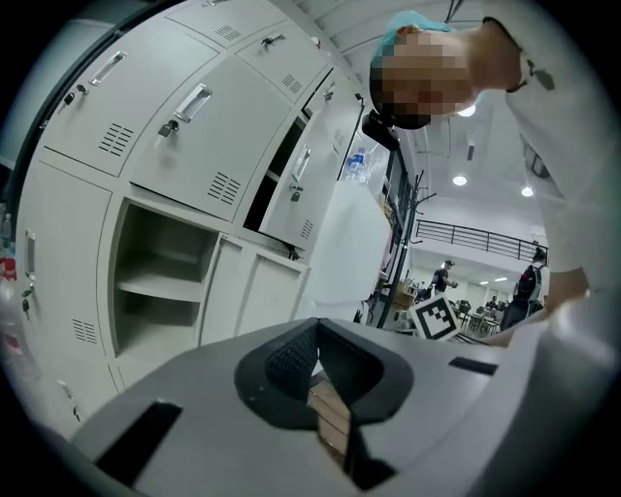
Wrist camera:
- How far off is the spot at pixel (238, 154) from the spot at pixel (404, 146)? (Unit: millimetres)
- approximately 5088 mm
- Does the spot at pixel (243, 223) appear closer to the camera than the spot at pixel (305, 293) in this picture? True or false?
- true
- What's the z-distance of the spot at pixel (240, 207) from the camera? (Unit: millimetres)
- approximately 352 mm
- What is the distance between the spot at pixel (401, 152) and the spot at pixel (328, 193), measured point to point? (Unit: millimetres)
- approximately 4999 mm
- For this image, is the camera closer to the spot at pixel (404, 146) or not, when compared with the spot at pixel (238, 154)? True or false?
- false
